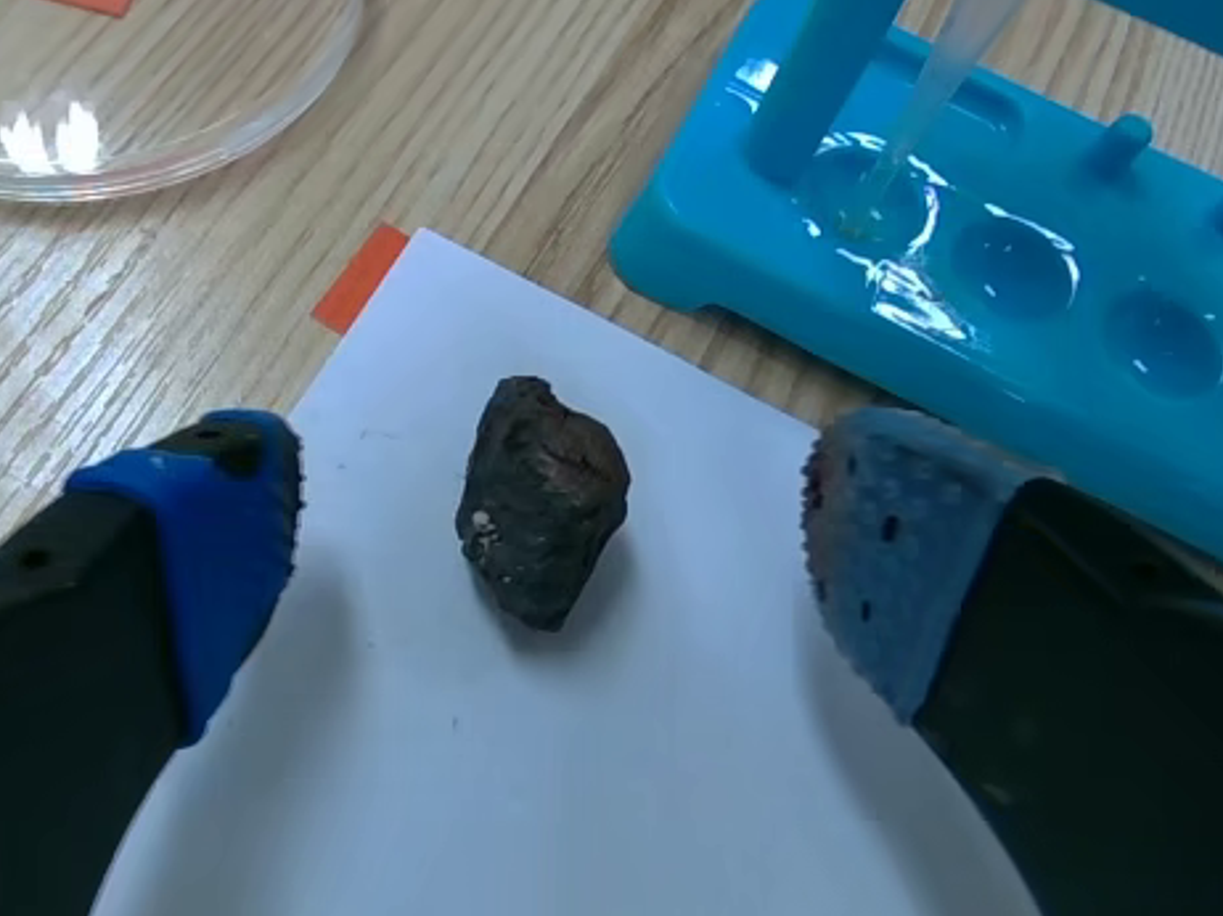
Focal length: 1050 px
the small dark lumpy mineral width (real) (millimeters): 19
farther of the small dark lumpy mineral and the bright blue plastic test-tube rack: bright blue plastic test-tube rack
